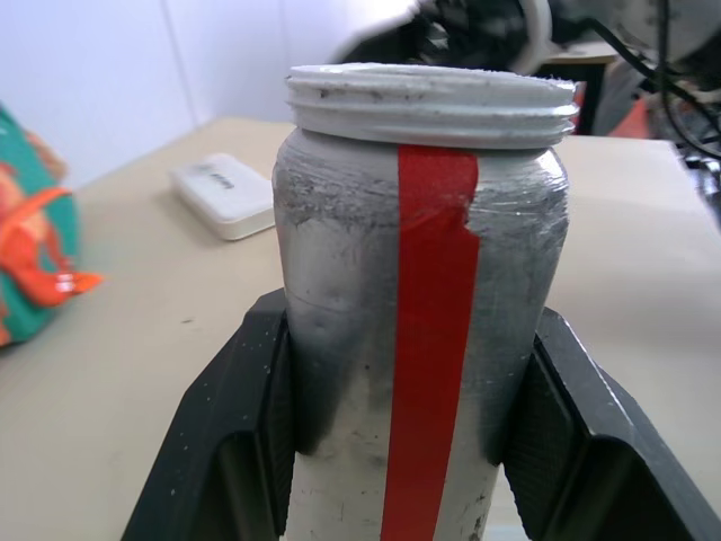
The white oblong case at column 222, row 195 sits 52.1 cm from the camera.
The scene depth at the spot at pixel column 628, row 416 is 5.9 cm.
Out of the spot at pixel column 53, row 329 and the spot at pixel column 398, row 346, the one further from the camera is the spot at pixel column 53, row 329.
